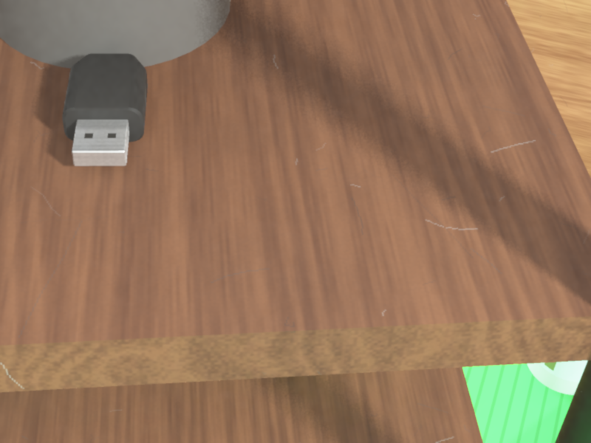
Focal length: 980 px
Prompt: Distance from camera: which is greater, the spot at (551,387) or the USB stick near (105,108)?
Response: the spot at (551,387)

Prompt: the depth at the spot at (96,441) in cm?
Response: ~32.9 cm

Prompt: For this image, determine the depth of the spot at (256,344). In cm, please.
Response: ~20.0 cm

Prompt: Which one is more in the foreground, the spot at (391,284) or the spot at (303,49)?
Response: the spot at (391,284)

Prompt: Can you tell how far the spot at (213,328) is from the camera in cm?
Response: ~19.8 cm

Prompt: Estimate how far the spot at (256,344) lies from the USB stick near (105,108) in the physical scene. In cm, please.
Response: ~7.1 cm

